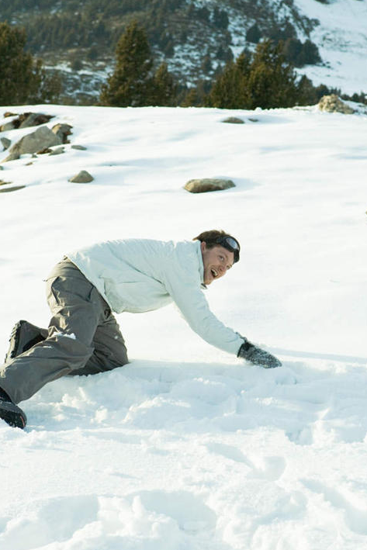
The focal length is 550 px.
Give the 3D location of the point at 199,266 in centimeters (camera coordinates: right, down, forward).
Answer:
(10, -5, 339)

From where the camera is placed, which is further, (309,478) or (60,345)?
(60,345)

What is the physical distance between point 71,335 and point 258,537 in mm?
1546

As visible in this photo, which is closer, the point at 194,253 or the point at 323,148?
the point at 194,253

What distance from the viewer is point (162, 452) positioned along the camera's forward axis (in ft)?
8.48

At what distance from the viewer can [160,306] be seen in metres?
3.62

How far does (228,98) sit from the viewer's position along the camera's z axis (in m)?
34.0

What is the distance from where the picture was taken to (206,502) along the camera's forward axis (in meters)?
2.19

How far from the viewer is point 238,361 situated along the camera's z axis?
364 centimetres

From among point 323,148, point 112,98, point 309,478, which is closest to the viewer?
point 309,478

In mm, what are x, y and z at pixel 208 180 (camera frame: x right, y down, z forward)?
(415, -1580, 9252)

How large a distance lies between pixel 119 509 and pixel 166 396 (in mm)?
1112

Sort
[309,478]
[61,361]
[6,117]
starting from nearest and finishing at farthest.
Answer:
[309,478]
[61,361]
[6,117]

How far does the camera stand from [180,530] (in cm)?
203

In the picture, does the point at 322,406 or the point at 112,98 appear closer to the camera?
the point at 322,406

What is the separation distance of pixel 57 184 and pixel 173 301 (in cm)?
761

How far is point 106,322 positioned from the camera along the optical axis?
3.56 metres

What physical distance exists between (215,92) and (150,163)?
24868mm

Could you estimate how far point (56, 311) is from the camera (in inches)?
127

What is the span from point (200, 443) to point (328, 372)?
3.75 ft

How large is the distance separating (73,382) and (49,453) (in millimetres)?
876

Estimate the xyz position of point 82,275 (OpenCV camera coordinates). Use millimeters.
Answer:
(-615, 5, 3372)

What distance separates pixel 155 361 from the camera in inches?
147
